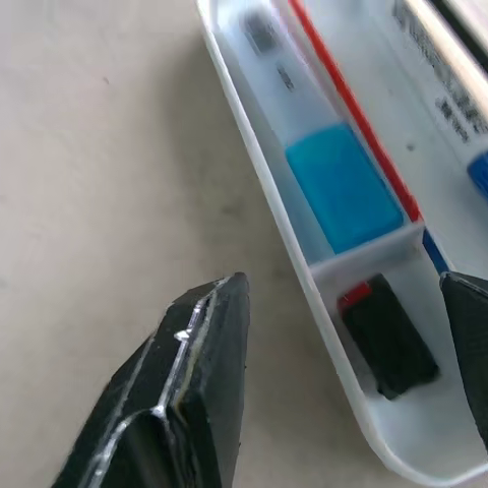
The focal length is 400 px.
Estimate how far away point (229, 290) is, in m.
0.086
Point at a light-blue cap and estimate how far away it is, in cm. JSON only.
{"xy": [340, 198], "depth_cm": 12.7}
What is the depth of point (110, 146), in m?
0.165
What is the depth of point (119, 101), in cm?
17.3
